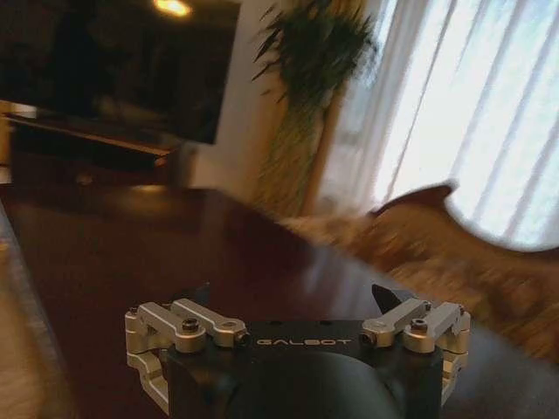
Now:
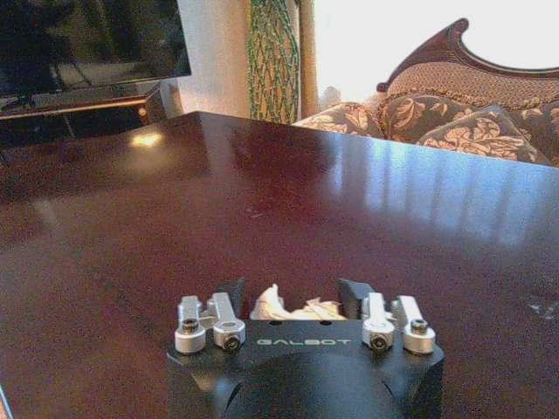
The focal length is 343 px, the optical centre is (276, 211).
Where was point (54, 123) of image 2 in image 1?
[78, 143]
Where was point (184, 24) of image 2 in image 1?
[224, 103]
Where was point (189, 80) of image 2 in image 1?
[210, 149]
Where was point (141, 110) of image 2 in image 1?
[158, 160]
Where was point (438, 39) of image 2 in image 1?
[425, 194]
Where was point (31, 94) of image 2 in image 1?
[67, 113]
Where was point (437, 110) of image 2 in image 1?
[414, 249]
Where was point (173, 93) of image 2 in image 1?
[191, 155]
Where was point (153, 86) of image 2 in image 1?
[176, 143]
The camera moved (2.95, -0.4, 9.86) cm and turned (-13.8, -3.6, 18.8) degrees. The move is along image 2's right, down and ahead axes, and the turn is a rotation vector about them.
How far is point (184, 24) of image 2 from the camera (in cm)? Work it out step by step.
Match in image 1: (224, 103)
Lens distortion: small
With the camera's turn undone = (224, 103) rotated by (13.8, 3.6, -18.8) degrees = (192, 29)
Shift in x = 192 - 184 = 8 px, too small to triangulate
Estimated depth: about 221.8 cm
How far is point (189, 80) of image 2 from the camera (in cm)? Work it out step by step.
Match in image 1: (210, 149)
Lens distortion: small
With the camera's turn undone = (210, 149) rotated by (13.8, 3.6, -18.8) degrees = (197, 84)
Shift in x = 197 - 189 = 8 px, too small to triangulate
Estimated depth: about 237.4 cm
